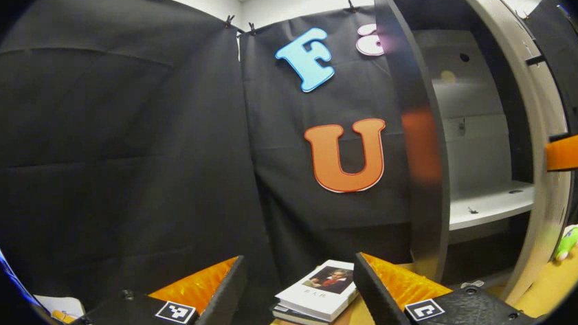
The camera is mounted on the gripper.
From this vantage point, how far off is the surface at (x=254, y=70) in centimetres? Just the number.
88.7
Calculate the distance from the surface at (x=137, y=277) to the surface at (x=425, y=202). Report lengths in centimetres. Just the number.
80.9
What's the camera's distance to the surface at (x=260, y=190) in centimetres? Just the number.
88.9
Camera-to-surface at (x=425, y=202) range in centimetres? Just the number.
38.9
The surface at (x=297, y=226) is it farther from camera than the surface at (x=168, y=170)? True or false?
true
